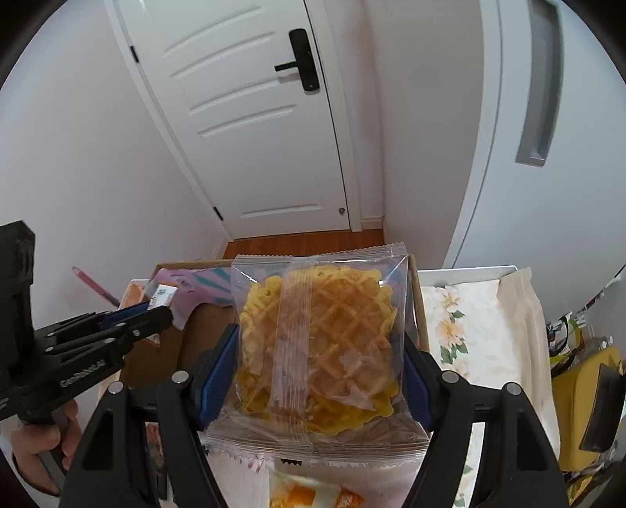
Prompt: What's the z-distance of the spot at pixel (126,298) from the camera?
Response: Seen from the camera, the spot at pixel (126,298) lies at a depth of 36.2 centimetres.

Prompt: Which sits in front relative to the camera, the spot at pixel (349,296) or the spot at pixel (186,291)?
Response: Of the spot at pixel (349,296) and the spot at pixel (186,291), the one in front from the camera's view is the spot at pixel (349,296).

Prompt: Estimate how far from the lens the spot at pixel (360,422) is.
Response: From where the picture was taken, the spot at pixel (360,422) is about 8.5 centimetres away.

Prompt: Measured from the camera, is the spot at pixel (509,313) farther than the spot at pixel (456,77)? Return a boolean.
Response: true

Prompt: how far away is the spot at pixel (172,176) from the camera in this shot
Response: In this image, the depth of the spot at pixel (172,176) is roughly 102.7 centimetres.

